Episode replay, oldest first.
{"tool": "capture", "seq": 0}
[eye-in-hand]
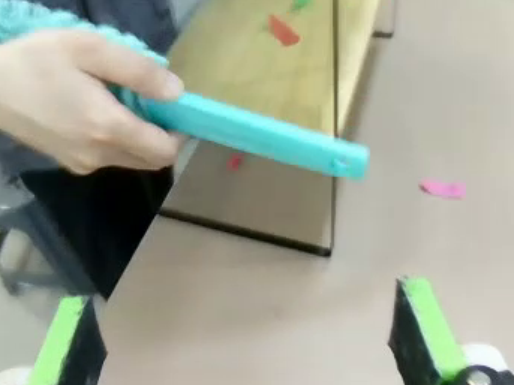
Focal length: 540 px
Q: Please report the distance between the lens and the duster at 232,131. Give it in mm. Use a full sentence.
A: Measured from the camera, the duster at 232,131 is 316 millimeters away.
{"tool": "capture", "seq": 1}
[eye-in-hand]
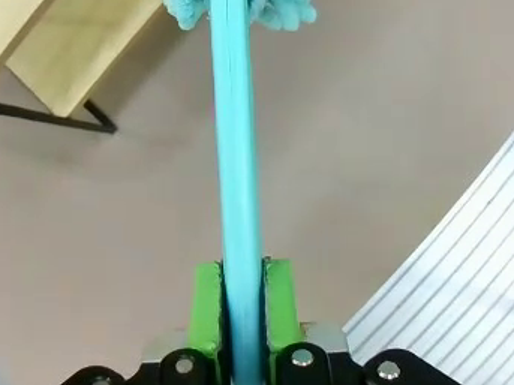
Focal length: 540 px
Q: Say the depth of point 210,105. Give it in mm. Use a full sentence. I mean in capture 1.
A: The depth of point 210,105 is 689 millimeters.
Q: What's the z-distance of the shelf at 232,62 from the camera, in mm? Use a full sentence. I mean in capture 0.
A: The distance between the camera and the shelf at 232,62 comes out to 524 millimeters.
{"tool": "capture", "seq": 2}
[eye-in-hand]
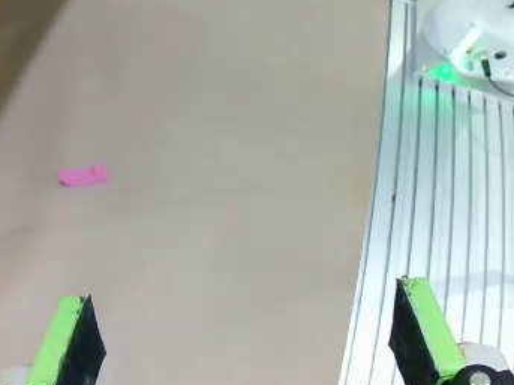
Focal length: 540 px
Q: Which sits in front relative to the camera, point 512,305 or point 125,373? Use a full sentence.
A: Comparing point 512,305 with point 125,373, the nearer to the camera is point 125,373.
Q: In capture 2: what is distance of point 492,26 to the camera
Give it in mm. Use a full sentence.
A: Relative to the camera, point 492,26 sits at a depth of 795 millimeters.
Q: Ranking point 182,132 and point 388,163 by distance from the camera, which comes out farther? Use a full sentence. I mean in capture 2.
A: Depth comparison of point 182,132 and point 388,163: the farther is point 388,163.
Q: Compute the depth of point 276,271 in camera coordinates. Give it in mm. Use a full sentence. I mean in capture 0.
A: The distance from the camera to point 276,271 is 561 millimeters.
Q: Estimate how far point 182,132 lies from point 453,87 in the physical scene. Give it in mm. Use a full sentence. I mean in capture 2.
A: Measured point to point, point 453,87 and point 182,132 are 519 millimeters apart.
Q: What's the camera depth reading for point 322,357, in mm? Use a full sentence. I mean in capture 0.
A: Seen from the camera, point 322,357 lies at a depth of 500 millimeters.
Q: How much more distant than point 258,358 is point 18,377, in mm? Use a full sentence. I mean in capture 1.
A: Relative to point 258,358, point 18,377 is further back by 599 millimeters.
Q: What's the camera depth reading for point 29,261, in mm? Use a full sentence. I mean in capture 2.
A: Point 29,261 lies at roughly 481 millimeters from the camera.
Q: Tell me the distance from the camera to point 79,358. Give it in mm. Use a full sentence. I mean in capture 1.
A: By my estimate, point 79,358 is 725 millimeters from the camera.
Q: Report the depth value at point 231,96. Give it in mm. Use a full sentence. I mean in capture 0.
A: Along the camera's viewing axis, point 231,96 is 493 millimeters out.
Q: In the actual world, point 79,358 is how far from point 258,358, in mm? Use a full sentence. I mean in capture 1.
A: From point 79,358 to point 258,358 it is 668 millimeters.
